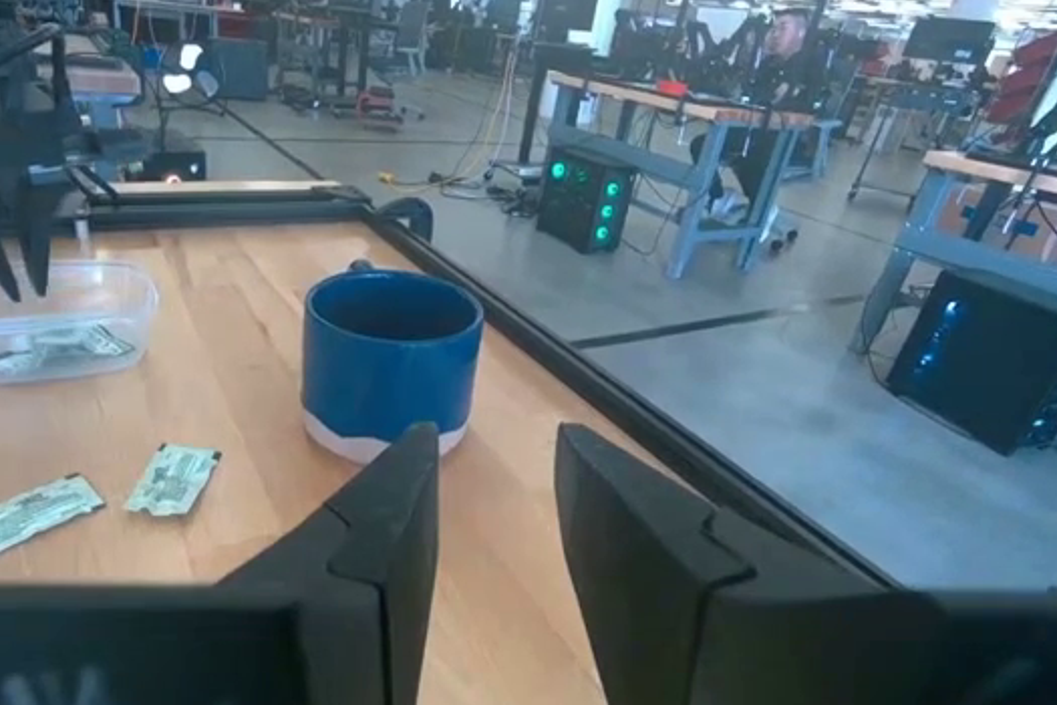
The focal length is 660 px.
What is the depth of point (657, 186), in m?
3.539
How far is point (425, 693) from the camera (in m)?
0.244
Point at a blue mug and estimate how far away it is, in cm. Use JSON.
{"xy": [391, 319], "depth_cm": 41.3}
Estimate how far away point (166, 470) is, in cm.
34.6
